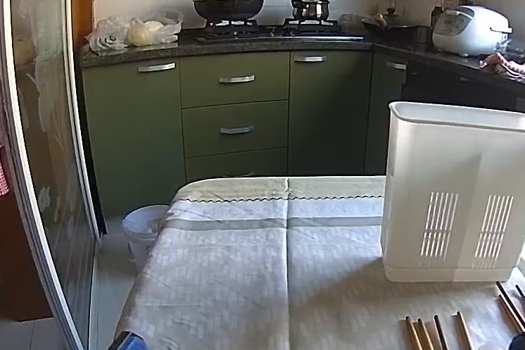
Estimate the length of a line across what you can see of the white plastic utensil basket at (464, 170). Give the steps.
True size ≈ 16.7 cm
Edge pixels: (461, 281), (473, 108)
Size in the image = sqrt((473 - 461)^2 + (281 - 108)^2) = 173 px
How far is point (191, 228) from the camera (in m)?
0.481
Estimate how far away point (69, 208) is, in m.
1.221
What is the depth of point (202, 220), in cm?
50.1
